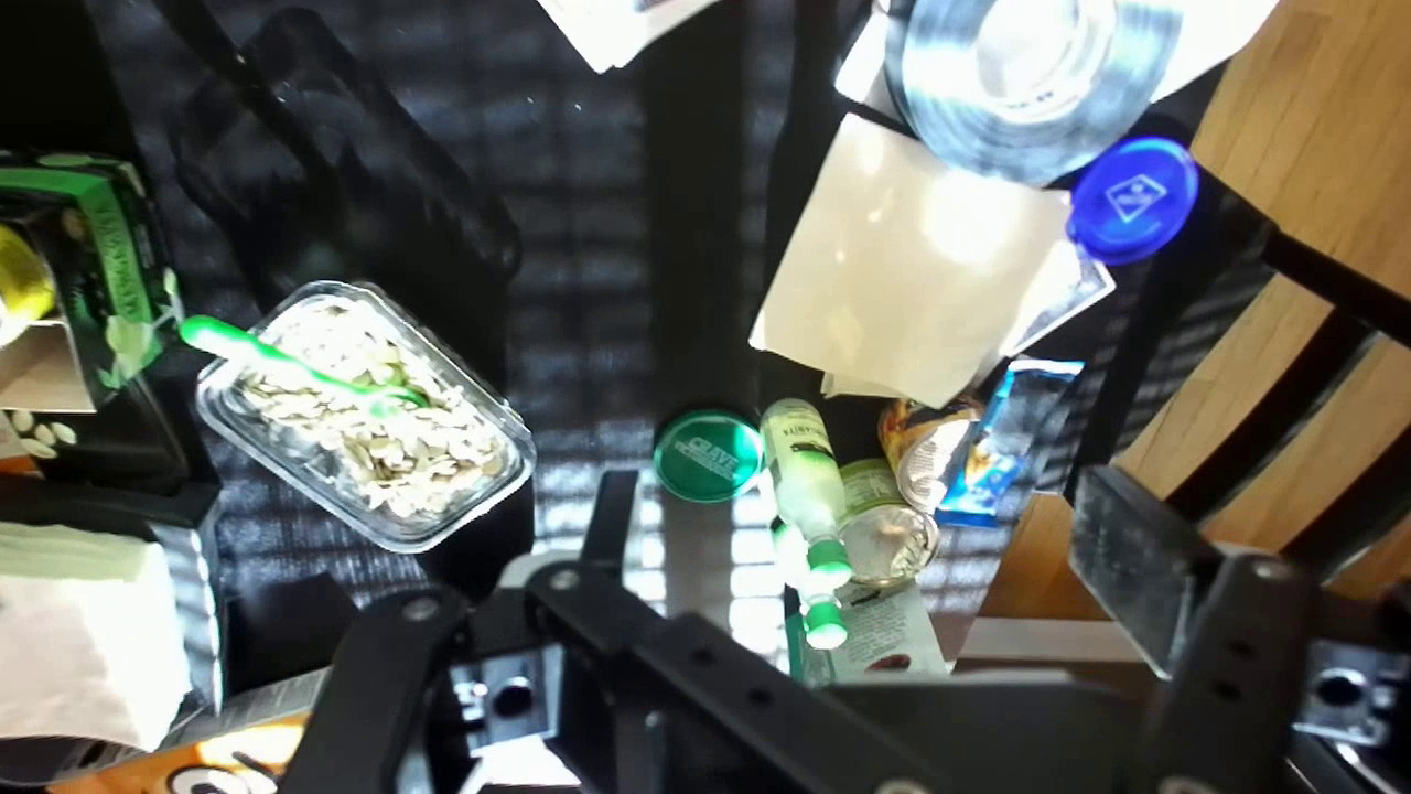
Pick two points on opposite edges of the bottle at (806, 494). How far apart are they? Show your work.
Real size ≈ 4.5 cm
Edges: (776, 502), (842, 485)
Apparent size = √((842 − 776)² + (502 − 485)²) = 68 px
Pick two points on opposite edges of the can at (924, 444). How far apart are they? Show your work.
Real size ≈ 6.2 cm
Edges: (879, 423), (952, 458)
Apparent size = √((952 − 879)² + (458 − 423)²) = 81 px
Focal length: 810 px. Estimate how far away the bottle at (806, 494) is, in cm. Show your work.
Depth = focal length × real size / apparent size = 810 × 4.5 / 68 = 53.6 cm
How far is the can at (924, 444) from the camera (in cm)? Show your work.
Depth = focal length × real size / apparent size = 810 × 6.2 / 81 = 62.0 cm
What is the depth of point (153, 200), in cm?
50.6
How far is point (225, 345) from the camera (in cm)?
46.7
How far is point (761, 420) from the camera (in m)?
0.63
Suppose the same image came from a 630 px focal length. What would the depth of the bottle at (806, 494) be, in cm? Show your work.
Depth = focal length × real size / apparent size = 630 × 4.5 / 68 = 41.7 cm
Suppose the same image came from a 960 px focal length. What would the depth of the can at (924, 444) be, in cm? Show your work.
Depth = focal length × real size / apparent size = 960 × 6.2 / 81 = 73.5 cm
